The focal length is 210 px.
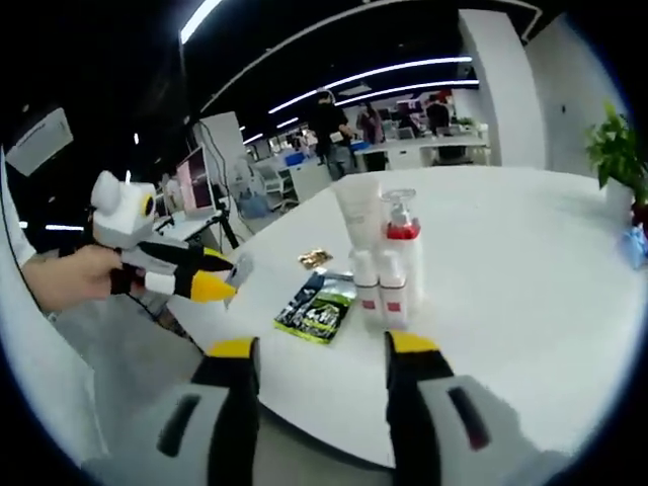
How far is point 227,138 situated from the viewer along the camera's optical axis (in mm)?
4051

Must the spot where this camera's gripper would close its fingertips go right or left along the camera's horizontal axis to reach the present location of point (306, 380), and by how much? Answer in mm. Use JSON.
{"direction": "left", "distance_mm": 31}

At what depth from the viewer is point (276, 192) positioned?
3.570 meters

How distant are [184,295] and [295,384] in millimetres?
167

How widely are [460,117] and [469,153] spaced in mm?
2249

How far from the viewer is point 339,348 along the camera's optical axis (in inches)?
9.99

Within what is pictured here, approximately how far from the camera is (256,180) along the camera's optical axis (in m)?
3.672

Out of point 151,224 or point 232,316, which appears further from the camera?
point 232,316

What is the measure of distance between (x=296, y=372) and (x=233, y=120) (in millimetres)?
5316

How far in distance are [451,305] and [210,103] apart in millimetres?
4817

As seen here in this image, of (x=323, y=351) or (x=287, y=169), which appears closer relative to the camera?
(x=323, y=351)

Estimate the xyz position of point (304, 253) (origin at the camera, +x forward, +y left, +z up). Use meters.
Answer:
(0.521, 0.044, -0.029)

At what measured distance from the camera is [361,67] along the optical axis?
129.94 inches

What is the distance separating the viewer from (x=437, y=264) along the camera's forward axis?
1.105 feet

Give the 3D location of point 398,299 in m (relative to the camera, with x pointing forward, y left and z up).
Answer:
(0.220, -0.085, -0.064)

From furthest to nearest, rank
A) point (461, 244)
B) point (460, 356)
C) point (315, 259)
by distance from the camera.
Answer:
point (315, 259)
point (461, 244)
point (460, 356)

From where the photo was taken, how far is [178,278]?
171 millimetres

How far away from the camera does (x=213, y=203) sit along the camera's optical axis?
2.092 feet

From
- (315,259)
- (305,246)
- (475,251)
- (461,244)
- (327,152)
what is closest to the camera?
(475,251)

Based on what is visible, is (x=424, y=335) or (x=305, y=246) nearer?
(x=424, y=335)

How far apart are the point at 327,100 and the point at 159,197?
1989mm

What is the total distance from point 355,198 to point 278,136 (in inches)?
210.70

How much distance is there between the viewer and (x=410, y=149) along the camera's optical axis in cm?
203.8

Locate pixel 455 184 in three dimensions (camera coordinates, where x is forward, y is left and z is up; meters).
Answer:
(0.660, -0.496, 0.213)

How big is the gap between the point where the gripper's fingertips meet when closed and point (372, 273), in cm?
10.6

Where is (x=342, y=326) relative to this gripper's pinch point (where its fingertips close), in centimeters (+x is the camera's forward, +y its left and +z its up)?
(16.0, -1.8, -6.6)

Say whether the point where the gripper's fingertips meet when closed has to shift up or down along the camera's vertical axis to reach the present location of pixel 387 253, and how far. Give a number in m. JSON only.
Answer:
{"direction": "up", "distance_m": 0.043}
